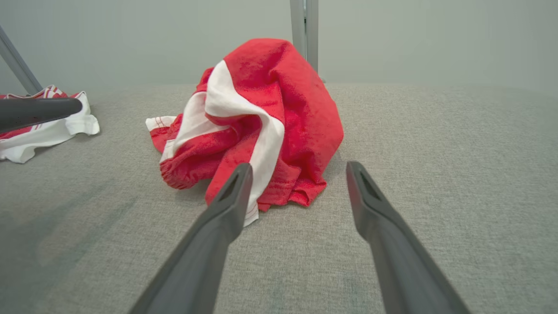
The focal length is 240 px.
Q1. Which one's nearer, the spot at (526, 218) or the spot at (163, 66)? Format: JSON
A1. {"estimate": "spot at (526, 218)"}

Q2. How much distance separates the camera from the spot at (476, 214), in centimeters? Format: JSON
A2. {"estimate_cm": 17.5}

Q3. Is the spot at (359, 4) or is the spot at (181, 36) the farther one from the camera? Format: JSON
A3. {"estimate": "spot at (181, 36)"}

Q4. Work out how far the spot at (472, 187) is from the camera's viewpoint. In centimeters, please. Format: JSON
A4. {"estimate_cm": 19.4}

